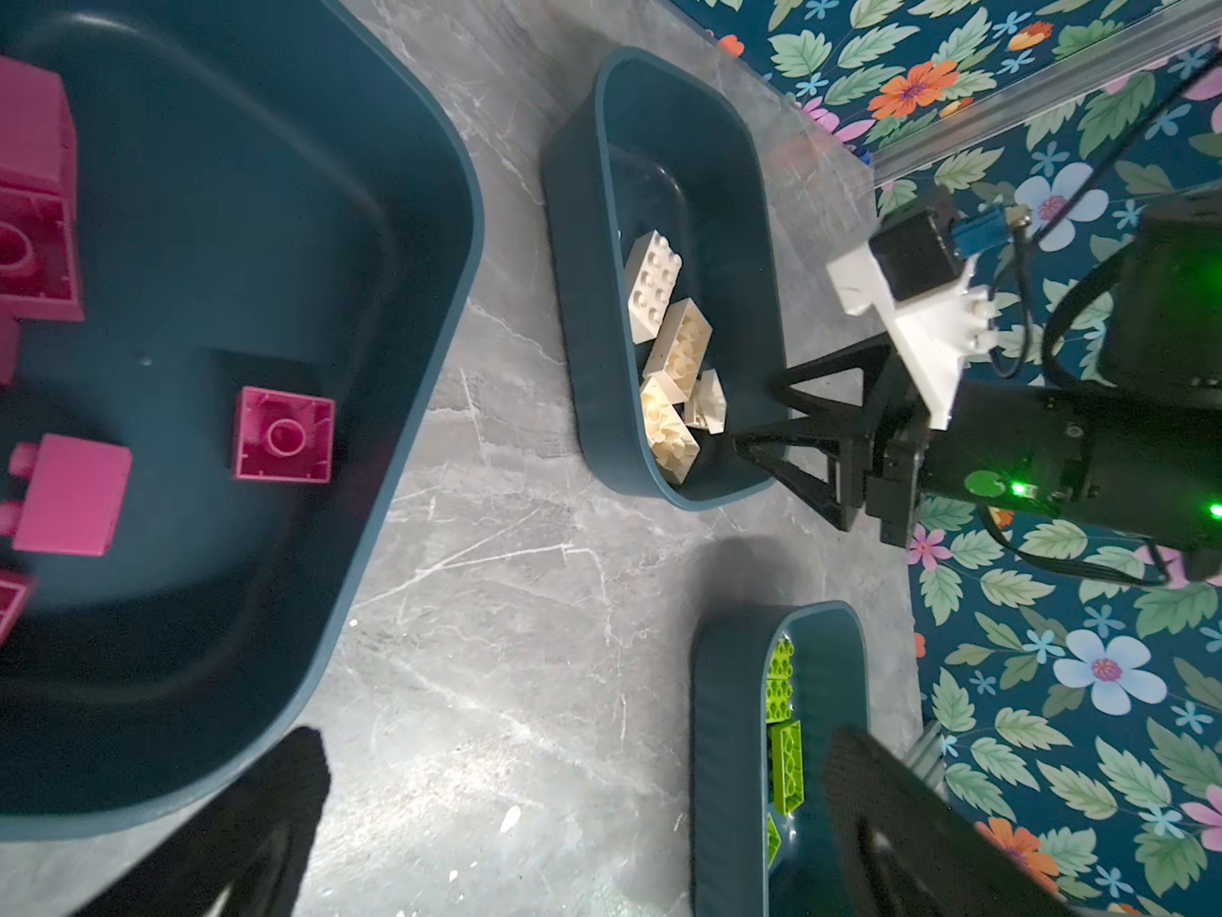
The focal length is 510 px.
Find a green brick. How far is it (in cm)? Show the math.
Position in the image: (786, 733)
Edges: (784, 722), (789, 814)
Size in pixels = √((789 - 784)² + (814 - 722)²) = 92 px
True size ≈ 7.5 cm
Depth = focal length × true size / size in pixels = 510 × 7.5 / 92 = 41.6 cm
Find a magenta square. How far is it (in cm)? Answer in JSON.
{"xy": [286, 425], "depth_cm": 20.2}
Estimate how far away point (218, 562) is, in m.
0.197
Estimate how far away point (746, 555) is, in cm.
43.4
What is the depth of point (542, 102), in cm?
32.4
